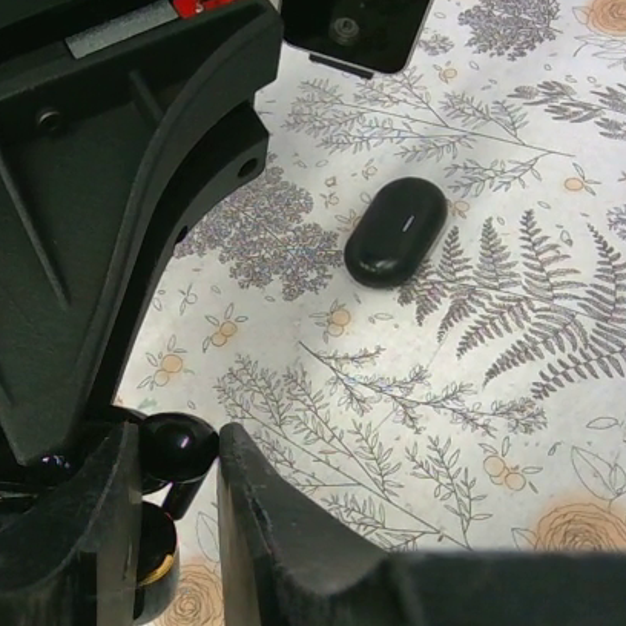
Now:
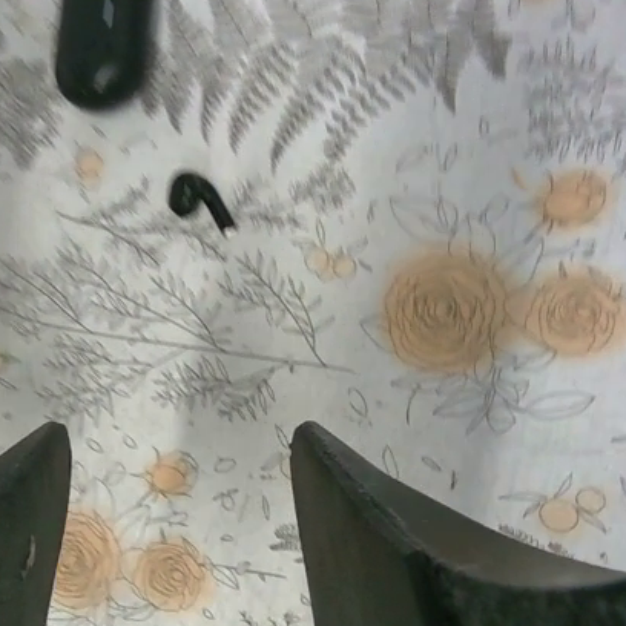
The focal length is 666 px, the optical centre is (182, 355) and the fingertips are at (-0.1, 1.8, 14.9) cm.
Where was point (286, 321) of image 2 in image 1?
[450, 500]
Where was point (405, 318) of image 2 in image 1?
[552, 542]
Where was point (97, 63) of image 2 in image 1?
[383, 255]
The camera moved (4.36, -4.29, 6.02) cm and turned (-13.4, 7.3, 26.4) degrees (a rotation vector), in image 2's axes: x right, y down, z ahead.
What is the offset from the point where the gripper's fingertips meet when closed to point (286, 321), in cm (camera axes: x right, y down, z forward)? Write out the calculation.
In image 1: (450, 500)
Lens distortion: small
With the camera's turn undone = (450, 500) rotated by (13.4, -7.3, -26.4) degrees = (357, 236)
Shift in y = 236 - 321 = -85 px
Pixels from centre = 236 - 355 = -119 px
Depth = (focal length * move down - pixels from centre * move ahead) / shift = (666 * (-4.29) - (-119) * 6.02) / (-85) = (-2857.14 - (-716.38)) / (-85) = -2140.76 / (-85) = 25.2 cm
Right of the camera = (x - centre x) * depth / focal length = (286 - 182) * 25.2 / 666 = 3.9 cm
Down from the camera = (y - centre y) * depth / focal length = (321 - 355) * 25.2 / 666 = -1.3 cm
Offset = (right, down, depth) - fingertips = (3.9, -1.3, 25.2) - (-0.1, 1.8, 14.9) = (4.0, -3.1, 10.3) cm
Would the fingertips close on that exact spot? no
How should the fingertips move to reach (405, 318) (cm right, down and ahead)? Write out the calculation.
In image 1: (552, 542)
Lens distortion: small
With the camera's turn undone = (552, 542) rotated by (13.4, -7.3, -26.4) degrees = (454, 230)
Shift in y = 230 - 318 = -88 px
Pixels from centre = 230 - 355 = -125 px
Depth = (focal length * move down - pixels from centre * move ahead) / shift = (666 * (-4.29) - (-125) * 6.02) / (-88) = (-2857.14 - (-752.5)) / (-88) = -2104.64 / (-88) = 23.9 cm
Right of the camera = (x - centre x) * depth / focal length = (405 - 182) * 23.9 / 666 = 8.0 cm
Down from the camera = (y - centre y) * depth / focal length = (318 - 355) * 23.9 / 666 = -1.3 cm
Offset = (right, down, depth) - fingertips = (8.0, -1.3, 23.9) - (-0.1, 1.8, 14.9) = (8.1, -3.1, 9.0) cm
Would the fingertips close on that exact spot? no
